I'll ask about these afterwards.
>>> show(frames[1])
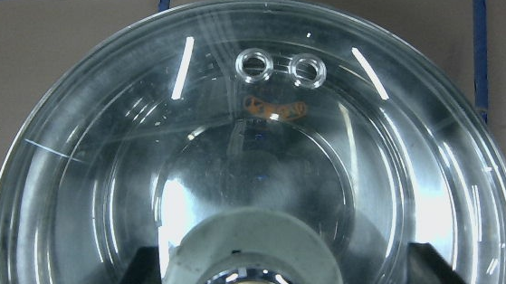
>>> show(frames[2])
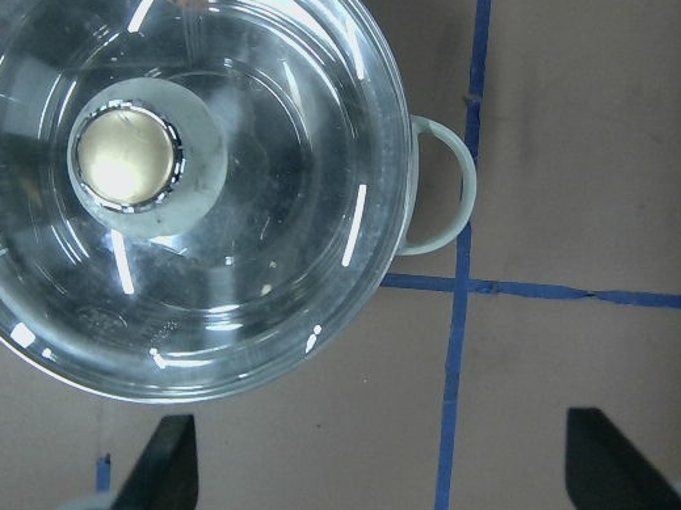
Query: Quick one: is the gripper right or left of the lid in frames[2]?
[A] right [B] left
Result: A
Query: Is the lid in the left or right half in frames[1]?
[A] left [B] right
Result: B
